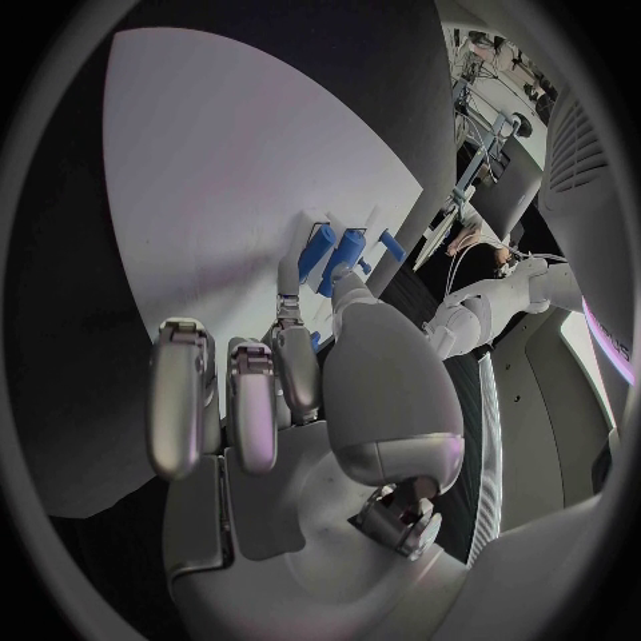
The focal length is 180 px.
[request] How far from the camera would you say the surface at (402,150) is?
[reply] 152mm
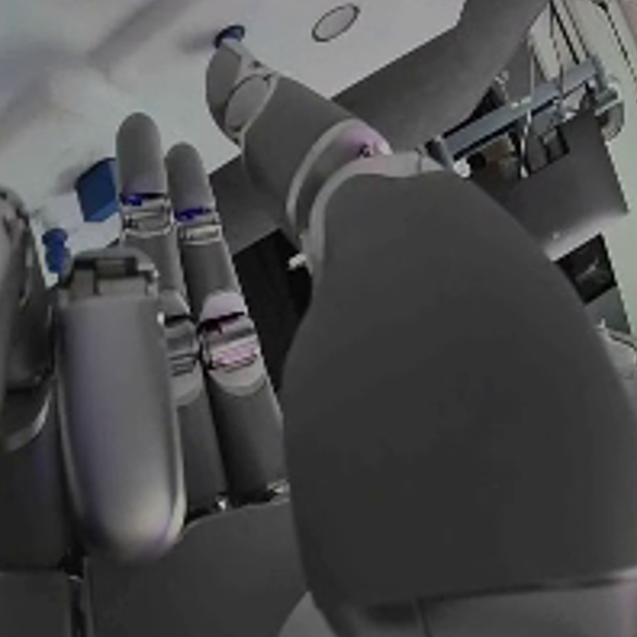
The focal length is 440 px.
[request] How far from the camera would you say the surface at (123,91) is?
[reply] 138mm
